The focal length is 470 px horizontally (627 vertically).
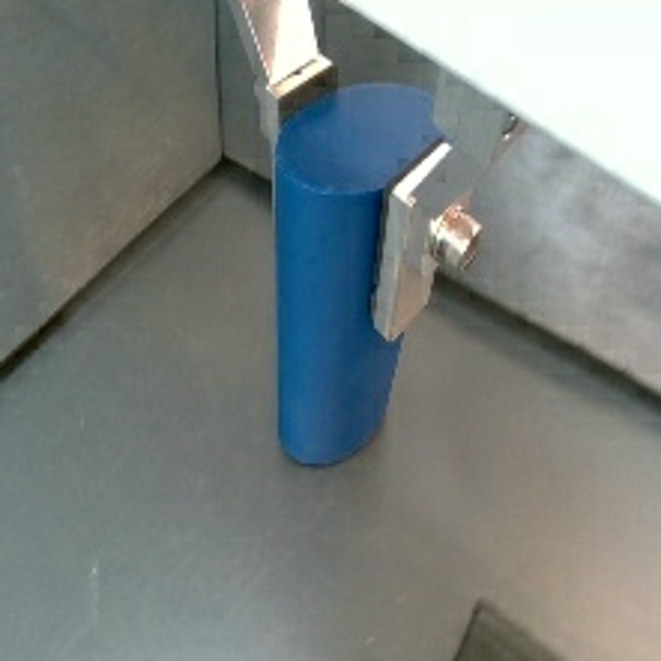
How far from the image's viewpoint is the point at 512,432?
205 mm

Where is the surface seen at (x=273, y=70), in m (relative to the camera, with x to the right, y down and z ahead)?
(-0.016, -0.056, 0.136)

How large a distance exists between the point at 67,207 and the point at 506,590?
23.5cm

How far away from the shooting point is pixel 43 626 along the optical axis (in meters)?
0.15

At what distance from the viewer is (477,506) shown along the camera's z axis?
0.19m

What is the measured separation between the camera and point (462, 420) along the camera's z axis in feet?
0.68

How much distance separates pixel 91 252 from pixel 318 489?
0.485 feet

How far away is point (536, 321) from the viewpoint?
0.22 m

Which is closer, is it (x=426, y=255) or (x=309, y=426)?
(x=426, y=255)

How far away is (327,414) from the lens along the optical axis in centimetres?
17.2

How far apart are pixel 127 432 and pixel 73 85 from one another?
13.8 centimetres

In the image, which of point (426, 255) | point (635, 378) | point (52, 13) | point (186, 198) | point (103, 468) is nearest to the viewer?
point (426, 255)

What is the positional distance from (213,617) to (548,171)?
0.672ft

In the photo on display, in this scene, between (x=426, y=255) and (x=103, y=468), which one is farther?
(x=103, y=468)

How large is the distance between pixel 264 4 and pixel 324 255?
5.4 centimetres

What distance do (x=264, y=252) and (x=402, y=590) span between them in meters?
0.15

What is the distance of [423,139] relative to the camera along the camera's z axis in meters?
0.14

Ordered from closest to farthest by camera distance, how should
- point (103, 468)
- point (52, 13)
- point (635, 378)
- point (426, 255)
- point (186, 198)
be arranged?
point (426, 255)
point (103, 468)
point (635, 378)
point (52, 13)
point (186, 198)

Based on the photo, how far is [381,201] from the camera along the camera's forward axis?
0.413 feet

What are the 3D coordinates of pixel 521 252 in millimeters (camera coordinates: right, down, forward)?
(91, -28, 226)

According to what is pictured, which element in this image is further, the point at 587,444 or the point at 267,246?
the point at 267,246

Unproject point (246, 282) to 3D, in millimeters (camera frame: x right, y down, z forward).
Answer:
(-44, -19, 247)

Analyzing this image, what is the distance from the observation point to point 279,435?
194mm
